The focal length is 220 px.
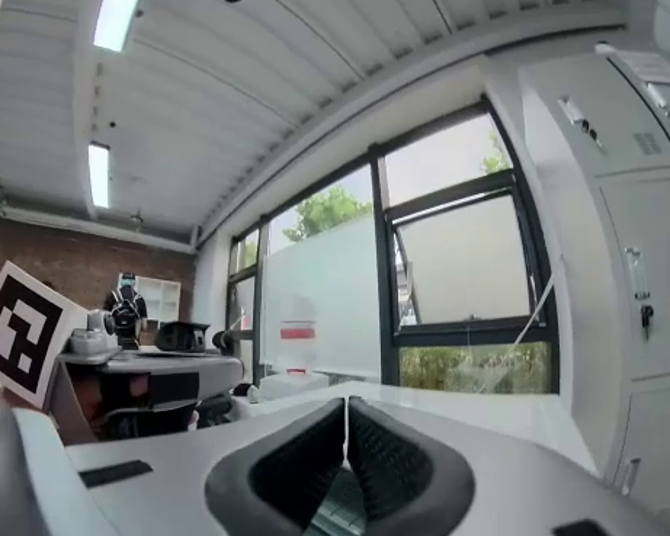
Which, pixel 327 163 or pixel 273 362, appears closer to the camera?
pixel 273 362

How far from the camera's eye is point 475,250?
1.171 m

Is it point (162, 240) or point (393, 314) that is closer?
point (393, 314)

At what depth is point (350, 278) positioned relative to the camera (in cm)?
168.5

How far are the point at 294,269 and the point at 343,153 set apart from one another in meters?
1.180

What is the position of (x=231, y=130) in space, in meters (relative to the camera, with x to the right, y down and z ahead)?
(-0.971, -1.306, 1.824)

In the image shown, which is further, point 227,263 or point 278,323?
point 227,263

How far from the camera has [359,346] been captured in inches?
59.62

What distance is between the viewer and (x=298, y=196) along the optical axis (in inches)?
93.65

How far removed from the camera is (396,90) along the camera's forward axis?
1316 millimetres

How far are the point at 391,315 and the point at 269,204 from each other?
2018 mm

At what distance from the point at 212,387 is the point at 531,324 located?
1238 millimetres

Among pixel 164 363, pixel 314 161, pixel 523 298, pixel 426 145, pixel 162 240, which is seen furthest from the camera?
pixel 162 240

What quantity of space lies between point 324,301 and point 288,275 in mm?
607

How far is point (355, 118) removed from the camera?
154.1 centimetres

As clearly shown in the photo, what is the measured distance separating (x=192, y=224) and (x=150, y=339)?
1.974 m

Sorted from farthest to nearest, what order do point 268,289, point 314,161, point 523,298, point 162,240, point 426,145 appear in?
point 162,240 > point 268,289 > point 314,161 > point 426,145 > point 523,298

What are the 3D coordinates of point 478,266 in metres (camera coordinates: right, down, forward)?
(0.851, -0.023, 1.151)

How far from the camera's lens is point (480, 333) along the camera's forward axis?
957 mm

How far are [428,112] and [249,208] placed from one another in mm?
2170

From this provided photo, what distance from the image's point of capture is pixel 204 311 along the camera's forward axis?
2.994 metres

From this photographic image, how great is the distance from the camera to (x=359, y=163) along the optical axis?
185.4 cm

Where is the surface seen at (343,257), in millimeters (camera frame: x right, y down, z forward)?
(70, -83, 1779)
